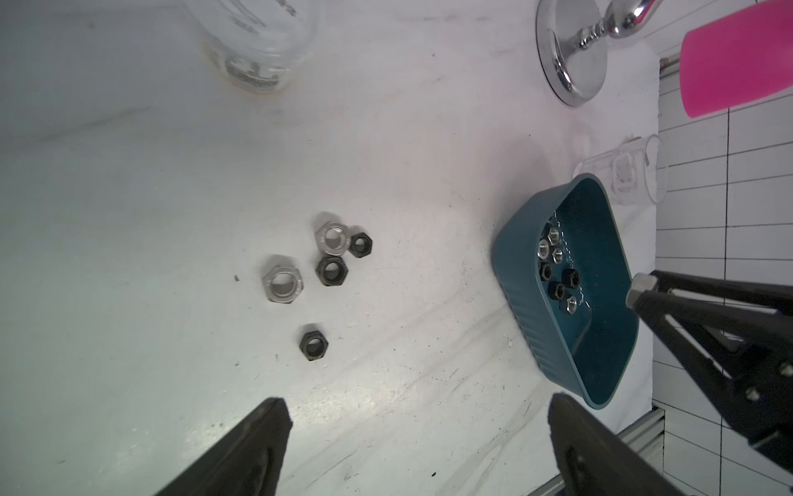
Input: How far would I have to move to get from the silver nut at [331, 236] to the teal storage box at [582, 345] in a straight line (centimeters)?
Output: 38.1 cm.
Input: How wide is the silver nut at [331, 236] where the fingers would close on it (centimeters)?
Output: 2.7 cm.
